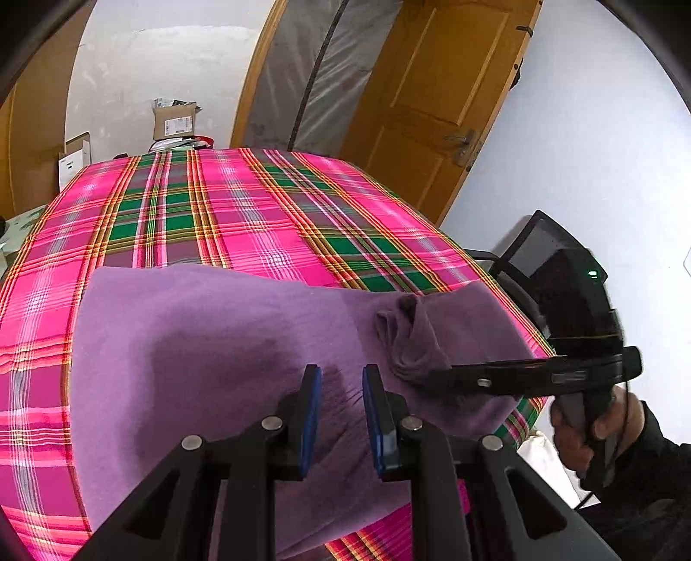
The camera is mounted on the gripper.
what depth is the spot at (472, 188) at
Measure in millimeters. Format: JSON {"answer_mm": 1127}
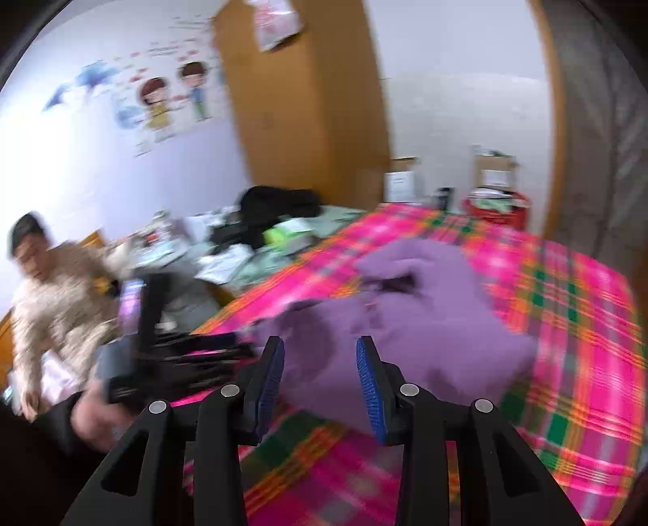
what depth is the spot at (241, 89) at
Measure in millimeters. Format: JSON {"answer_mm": 1122}
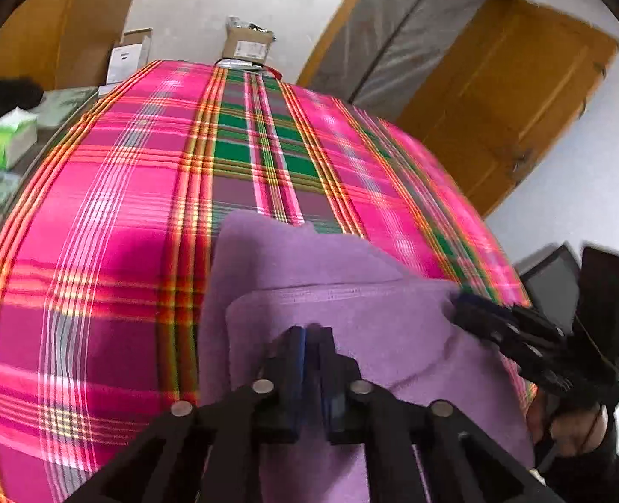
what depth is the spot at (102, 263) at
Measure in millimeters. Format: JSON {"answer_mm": 120}
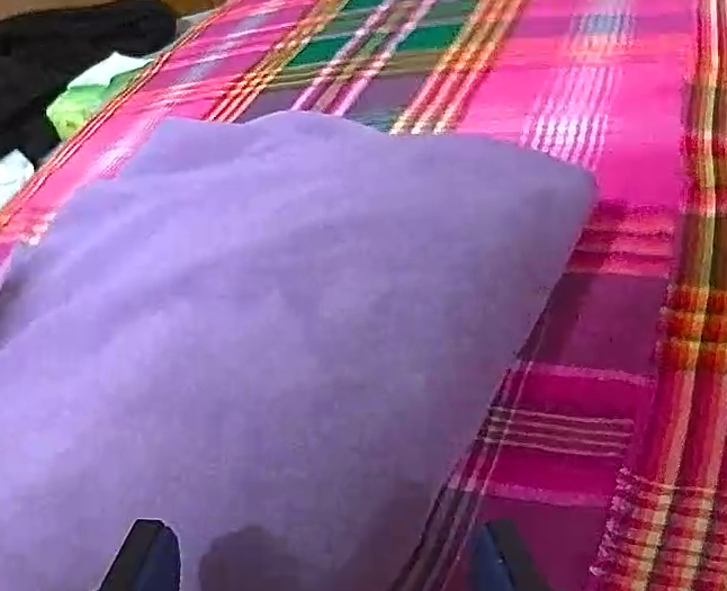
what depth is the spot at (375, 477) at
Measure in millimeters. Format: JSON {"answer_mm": 145}
